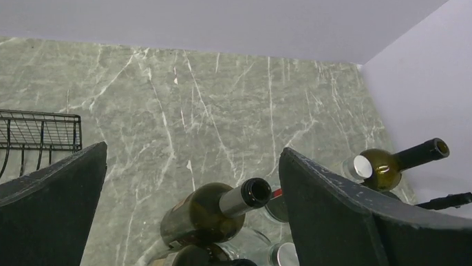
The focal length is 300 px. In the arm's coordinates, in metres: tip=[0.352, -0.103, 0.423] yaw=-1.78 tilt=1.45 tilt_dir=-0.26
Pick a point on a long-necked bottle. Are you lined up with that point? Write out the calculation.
Long-necked bottle: at (204, 220)
Going straight down, the gripper lands at: (111, 250)
Gap right in the image ≈ 0.086 m
Gap up in the image ≈ 0.016 m
Image right, in the arm's axes = (cos(yaw), sin(yaw)) = (cos(-1.78), sin(-1.78)) = (-0.208, -0.978)
Image up, in the arm's axes = (-sin(yaw), cos(yaw)) = (0.978, -0.208)
Move = gap right × image right + gap up × image up = 0.086 × (-0.208, -0.978) + 0.016 × (0.978, -0.208) = (-0.002, -0.087) m
New position = tip + move = (0.352, -0.103) + (-0.002, -0.087) = (0.350, -0.190) m
Distance to move = √((-0.002)² + (-0.087)²) = 0.087 m
Lined up (within 0.02 m)? 0.087 ≥ 0.02, so no
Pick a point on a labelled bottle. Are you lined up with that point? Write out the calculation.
Labelled bottle: at (186, 262)
Going straight down, the gripper lands at: (111, 250)
Gap right in the image ≈ 0.061 m
Gap up in the image ≈ -0.031 m
Image right, in the arm's axes = (cos(yaw), sin(yaw)) = (cos(-1.78), sin(-1.78)) = (-0.208, -0.978)
Image up, in the arm's axes = (-sin(yaw), cos(yaw)) = (0.978, -0.208)
Move = gap right × image right + gap up × image up = 0.061 × (-0.208, -0.978) + (-0.031) × (0.978, -0.208) = (-0.043, -0.053) m
New position = tip + move = (0.352, -0.103) + (-0.043, -0.053) = (0.309, -0.156) m
Distance to move = √((-0.043)² + (-0.053)²) = 0.068 m
Lined up (within 0.02 m)? 0.068 ≥ 0.02, so no
